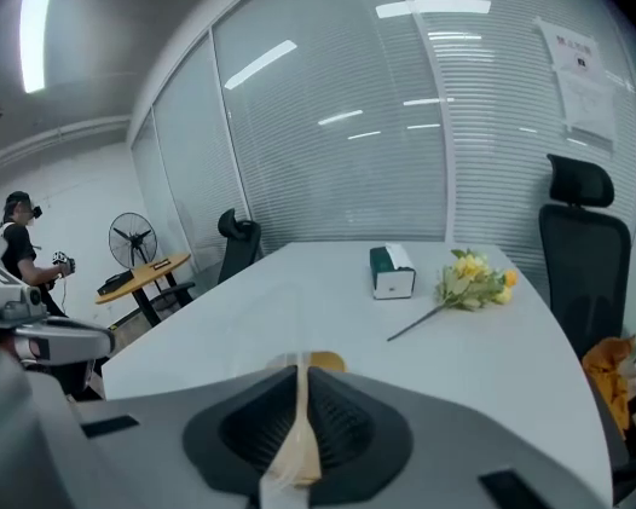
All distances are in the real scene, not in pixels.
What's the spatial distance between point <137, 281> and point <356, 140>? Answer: 1.700 meters.
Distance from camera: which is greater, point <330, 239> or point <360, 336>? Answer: Point <330, 239>.
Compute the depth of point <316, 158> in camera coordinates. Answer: 0.821 meters.
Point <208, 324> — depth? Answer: 0.404 meters.
